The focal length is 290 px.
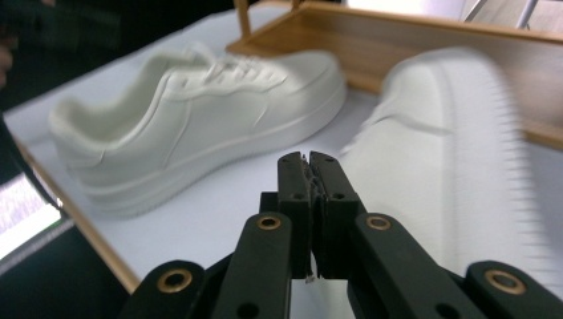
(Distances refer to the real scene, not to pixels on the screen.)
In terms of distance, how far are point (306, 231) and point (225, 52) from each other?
1.476ft

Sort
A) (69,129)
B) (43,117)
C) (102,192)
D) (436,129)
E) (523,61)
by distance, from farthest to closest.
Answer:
(43,117)
(523,61)
(102,192)
(69,129)
(436,129)

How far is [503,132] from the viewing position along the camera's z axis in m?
0.143

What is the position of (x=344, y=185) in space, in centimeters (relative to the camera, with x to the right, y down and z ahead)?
(1.9, 0.8, 8.6)

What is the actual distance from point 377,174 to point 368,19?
0.423 meters

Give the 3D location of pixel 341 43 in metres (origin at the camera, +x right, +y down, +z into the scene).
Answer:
(0.093, -0.176, 0.437)

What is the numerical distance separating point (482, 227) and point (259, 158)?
0.204 metres

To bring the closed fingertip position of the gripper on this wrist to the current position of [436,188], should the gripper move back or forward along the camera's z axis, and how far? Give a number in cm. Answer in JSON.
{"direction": "forward", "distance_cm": 2.5}

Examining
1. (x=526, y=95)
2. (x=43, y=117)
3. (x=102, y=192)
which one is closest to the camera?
(x=102, y=192)

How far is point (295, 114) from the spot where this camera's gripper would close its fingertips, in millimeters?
172

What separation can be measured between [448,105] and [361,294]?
0.135 m

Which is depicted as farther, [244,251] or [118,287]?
[118,287]

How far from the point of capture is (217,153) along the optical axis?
10.49 inches

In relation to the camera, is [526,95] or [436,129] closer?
[436,129]

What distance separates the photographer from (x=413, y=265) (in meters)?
0.057

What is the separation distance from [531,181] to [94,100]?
1.711 feet

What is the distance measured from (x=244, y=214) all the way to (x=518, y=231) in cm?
18.4

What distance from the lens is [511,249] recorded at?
11.4 cm

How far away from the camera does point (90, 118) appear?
247 millimetres

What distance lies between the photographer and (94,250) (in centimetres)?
23.9

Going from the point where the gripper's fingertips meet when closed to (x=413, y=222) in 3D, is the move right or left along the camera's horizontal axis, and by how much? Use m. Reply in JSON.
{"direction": "right", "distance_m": 0.052}

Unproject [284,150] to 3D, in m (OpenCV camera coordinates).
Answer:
(0.004, -0.008, 0.296)

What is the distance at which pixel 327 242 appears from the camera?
0.258 ft

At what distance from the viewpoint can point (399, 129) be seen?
17.0 centimetres

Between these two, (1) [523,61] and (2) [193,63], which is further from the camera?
(1) [523,61]

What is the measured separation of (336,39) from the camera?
44.9cm

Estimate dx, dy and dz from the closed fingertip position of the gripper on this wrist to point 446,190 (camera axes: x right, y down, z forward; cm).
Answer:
(6.9, 0.8, 2.2)
